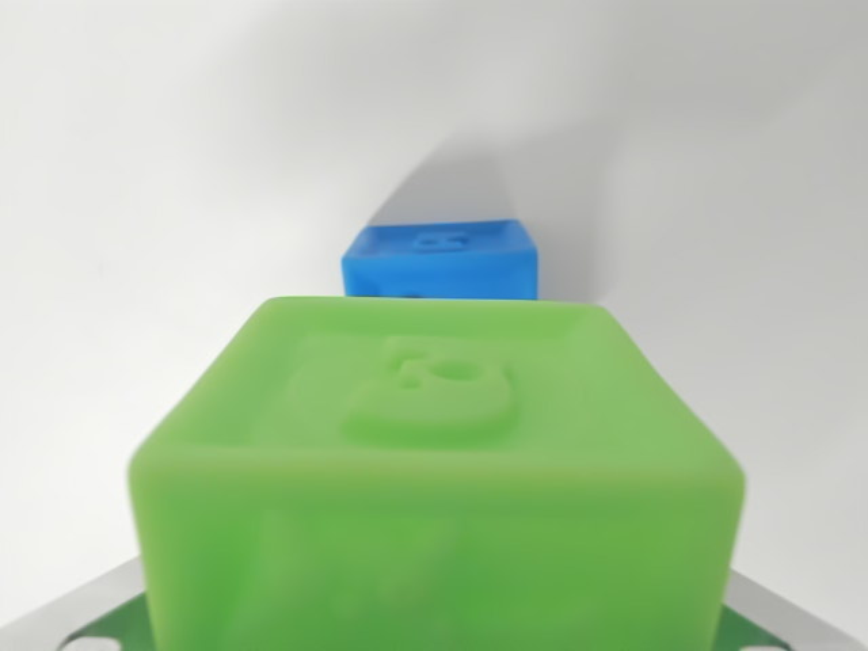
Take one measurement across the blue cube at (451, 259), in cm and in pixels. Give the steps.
Physical size ≈ 5.2 cm
Endpoints: (342, 259), (536, 259)
Size in pixels = 536 − 342 = 194 px
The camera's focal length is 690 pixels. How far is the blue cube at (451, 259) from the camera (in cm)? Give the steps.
Distance from the camera = focal length × physical size ÷ size in pixels = 690 × 5.2 ÷ 194 = 18.5 cm
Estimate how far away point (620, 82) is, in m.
0.219
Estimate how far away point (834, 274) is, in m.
0.237
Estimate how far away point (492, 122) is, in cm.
22.3
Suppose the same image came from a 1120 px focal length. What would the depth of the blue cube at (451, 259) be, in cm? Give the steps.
Distance from the camera = focal length × physical size ÷ size in pixels = 1120 × 5.2 ÷ 194 = 30.0 cm
